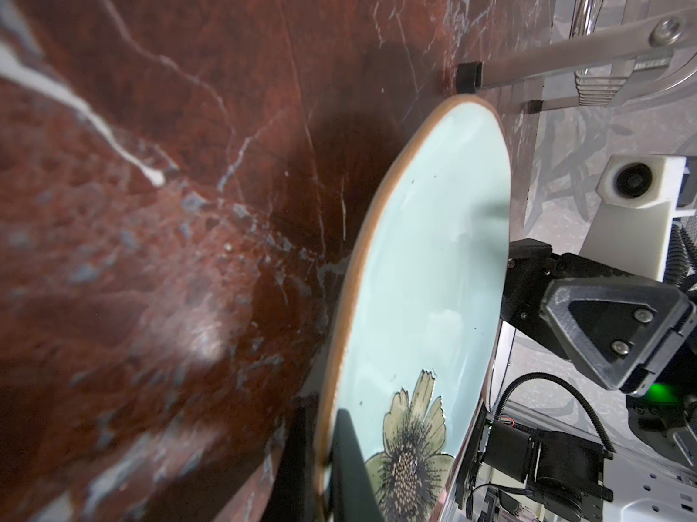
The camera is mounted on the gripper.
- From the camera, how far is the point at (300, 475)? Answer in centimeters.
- 6.7cm.
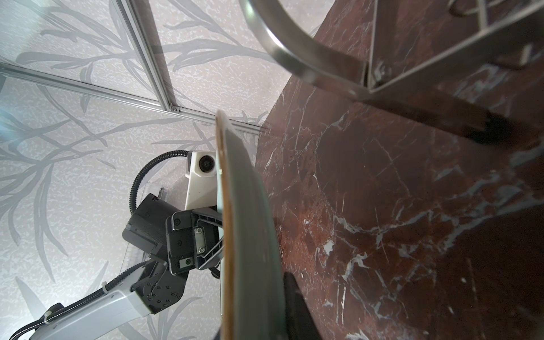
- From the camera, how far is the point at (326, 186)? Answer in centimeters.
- 25.8cm.
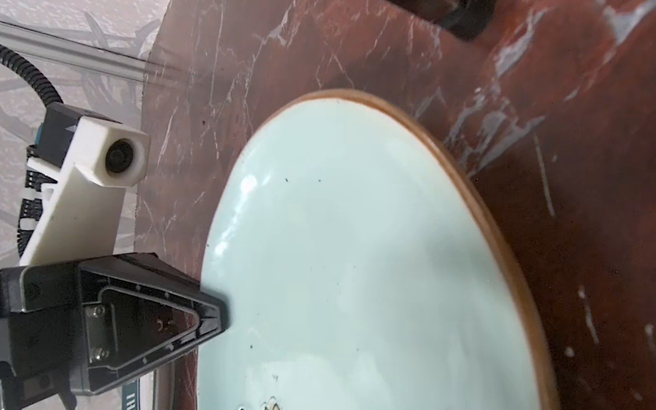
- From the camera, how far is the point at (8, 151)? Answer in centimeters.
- 72.3cm.
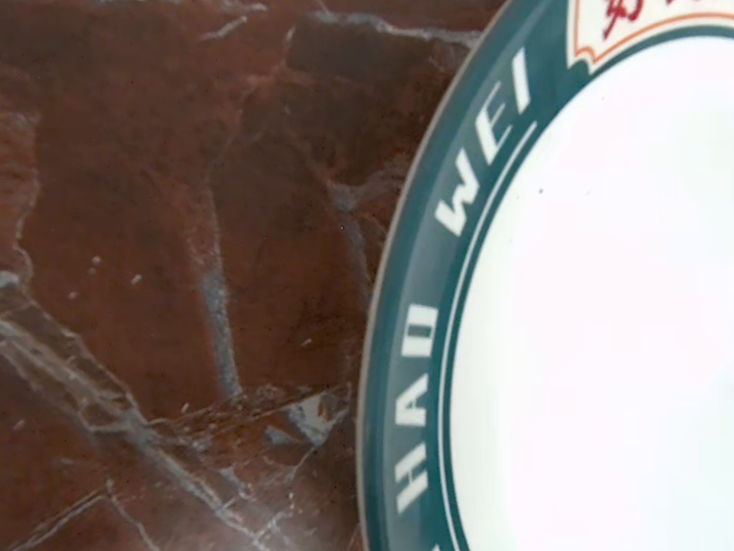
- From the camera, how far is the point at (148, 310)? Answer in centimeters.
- 11.6cm.
